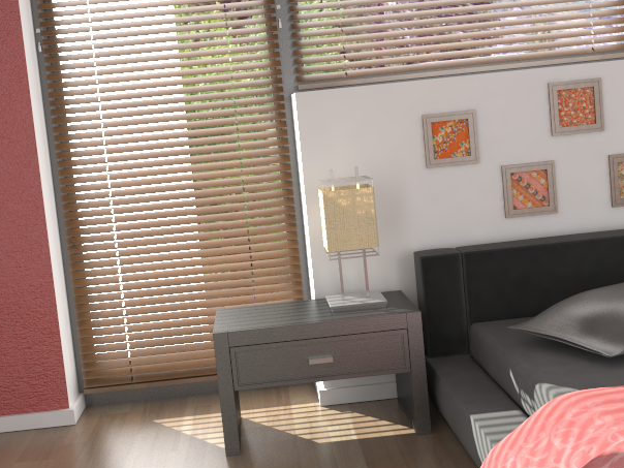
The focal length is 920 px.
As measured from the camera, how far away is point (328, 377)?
3.09 meters

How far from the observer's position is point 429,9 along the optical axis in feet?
12.3

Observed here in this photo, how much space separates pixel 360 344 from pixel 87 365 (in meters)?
1.29

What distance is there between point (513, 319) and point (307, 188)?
2.93 feet

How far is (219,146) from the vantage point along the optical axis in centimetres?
370

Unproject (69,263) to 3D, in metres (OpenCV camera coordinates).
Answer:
(-1.00, 0.12, 3.73)

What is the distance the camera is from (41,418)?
357 cm

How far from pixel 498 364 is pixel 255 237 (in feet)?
3.96

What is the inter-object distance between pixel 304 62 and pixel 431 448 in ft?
5.21

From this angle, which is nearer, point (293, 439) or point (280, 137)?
point (293, 439)

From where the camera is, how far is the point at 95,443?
11.0 ft

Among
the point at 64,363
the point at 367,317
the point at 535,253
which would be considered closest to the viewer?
the point at 367,317

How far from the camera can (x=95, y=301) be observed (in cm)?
372

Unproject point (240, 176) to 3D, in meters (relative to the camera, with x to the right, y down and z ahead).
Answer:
(-0.30, -0.24, 3.77)

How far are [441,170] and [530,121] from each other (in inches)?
15.1

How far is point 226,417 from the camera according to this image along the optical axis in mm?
3082

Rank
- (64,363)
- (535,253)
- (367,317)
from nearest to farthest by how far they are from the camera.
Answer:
(367,317)
(535,253)
(64,363)

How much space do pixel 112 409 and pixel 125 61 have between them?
4.64ft

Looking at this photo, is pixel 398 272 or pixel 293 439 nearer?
pixel 293 439

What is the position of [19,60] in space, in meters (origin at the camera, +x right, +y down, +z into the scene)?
(-1.11, -0.66, 3.42)

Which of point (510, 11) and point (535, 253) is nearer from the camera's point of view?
point (535, 253)

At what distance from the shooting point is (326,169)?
3.45 meters

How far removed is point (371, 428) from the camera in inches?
128
